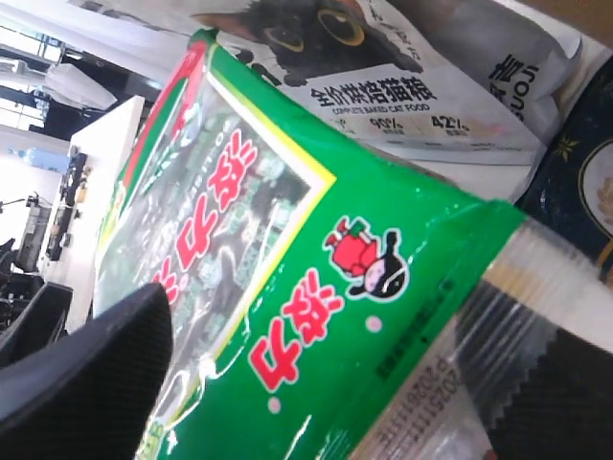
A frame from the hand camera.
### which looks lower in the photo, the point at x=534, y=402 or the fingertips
the point at x=534, y=402

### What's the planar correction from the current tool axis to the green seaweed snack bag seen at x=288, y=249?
left 0.006 metres / up 0.020 metres

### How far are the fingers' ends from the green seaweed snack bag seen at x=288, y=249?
0.025 metres

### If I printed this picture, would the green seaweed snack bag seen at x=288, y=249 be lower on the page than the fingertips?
no

